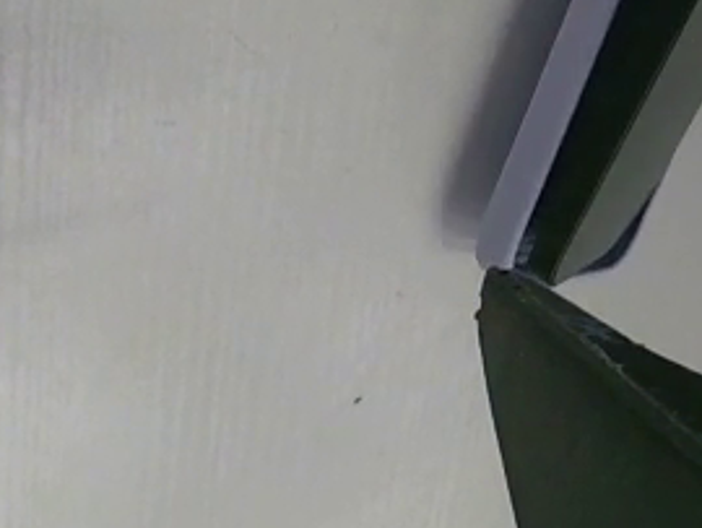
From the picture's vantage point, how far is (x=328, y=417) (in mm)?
289

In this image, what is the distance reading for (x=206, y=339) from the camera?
0.814 ft

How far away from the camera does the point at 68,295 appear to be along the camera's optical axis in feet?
0.715

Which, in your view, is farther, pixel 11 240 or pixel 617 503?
pixel 11 240

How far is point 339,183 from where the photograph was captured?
249mm

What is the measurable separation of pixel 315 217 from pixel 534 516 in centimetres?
12.9

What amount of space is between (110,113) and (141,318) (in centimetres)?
5.3

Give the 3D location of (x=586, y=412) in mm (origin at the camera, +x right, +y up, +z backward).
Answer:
(24, -15, -110)

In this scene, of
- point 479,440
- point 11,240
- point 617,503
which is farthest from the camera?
point 479,440

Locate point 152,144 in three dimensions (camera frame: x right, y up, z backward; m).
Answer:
(-0.042, 0.025, -0.212)

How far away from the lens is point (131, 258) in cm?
22.3

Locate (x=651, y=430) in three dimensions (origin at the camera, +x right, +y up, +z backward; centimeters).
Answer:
(2.6, -1.4, -9.4)

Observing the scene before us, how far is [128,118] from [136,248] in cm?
3.2

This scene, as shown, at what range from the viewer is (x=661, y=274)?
14.01 inches

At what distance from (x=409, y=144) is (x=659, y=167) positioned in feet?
0.235

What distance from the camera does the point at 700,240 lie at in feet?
1.181

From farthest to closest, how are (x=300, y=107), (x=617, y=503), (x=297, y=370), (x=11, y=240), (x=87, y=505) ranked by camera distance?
(x=297, y=370) → (x=87, y=505) → (x=300, y=107) → (x=11, y=240) → (x=617, y=503)

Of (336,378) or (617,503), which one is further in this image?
(336,378)

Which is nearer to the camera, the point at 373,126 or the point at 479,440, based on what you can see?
the point at 373,126

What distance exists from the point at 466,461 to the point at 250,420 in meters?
0.097

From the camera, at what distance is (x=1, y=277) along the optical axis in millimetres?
206

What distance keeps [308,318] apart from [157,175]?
6.6cm

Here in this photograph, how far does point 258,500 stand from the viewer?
0.289 metres
